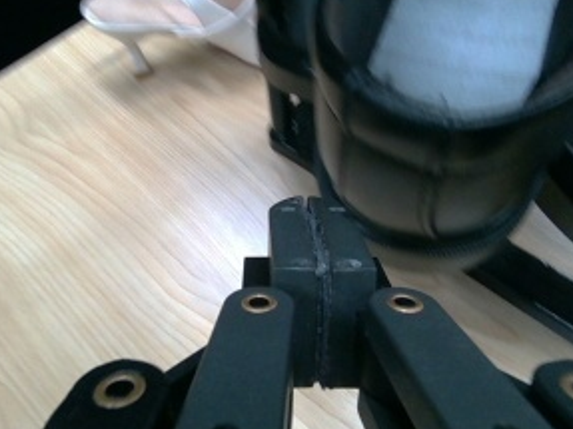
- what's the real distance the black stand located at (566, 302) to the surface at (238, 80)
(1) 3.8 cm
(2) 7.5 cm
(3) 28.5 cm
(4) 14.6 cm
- (3)
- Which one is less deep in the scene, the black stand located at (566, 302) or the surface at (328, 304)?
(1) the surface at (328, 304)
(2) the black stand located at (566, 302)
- (1)
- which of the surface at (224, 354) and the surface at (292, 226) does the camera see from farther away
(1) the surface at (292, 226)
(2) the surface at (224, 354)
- (1)
